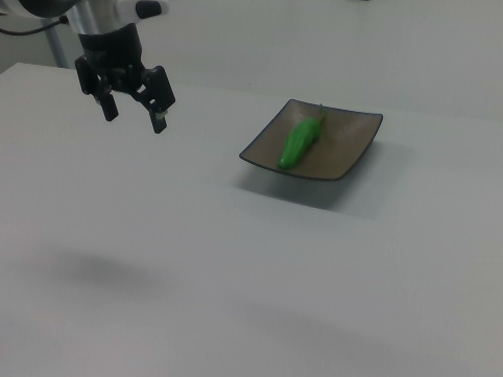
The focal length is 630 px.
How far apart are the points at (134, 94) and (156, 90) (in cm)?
4.0
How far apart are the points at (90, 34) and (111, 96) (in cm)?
13.3
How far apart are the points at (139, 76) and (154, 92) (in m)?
0.031
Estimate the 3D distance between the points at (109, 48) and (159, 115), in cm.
12.0
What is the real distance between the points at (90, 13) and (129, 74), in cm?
10.7
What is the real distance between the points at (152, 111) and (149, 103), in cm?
1.1
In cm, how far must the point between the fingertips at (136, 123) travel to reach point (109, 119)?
4.5
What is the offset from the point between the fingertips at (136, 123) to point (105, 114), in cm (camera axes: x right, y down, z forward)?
-4.6, -1.4, 0.5
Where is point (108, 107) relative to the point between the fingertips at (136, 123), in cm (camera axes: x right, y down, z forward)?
-4.3, -2.5, 0.4
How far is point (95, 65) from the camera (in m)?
0.842
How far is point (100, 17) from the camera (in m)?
0.792
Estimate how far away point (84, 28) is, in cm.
80.2
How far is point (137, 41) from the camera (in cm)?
85.4
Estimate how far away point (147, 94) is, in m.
0.880
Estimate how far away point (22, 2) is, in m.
0.684
